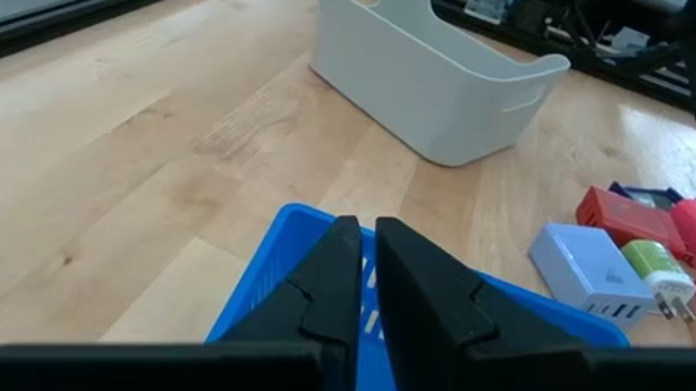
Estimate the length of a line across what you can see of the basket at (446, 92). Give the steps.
Physical size ≈ 20.6 cm
Edges: (318, 14), (526, 124)
Size in pixels = √((526 - 318)² + (124 - 14)²) = 235 px
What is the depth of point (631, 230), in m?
0.34
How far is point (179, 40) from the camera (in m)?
0.47
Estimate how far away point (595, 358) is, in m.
0.04
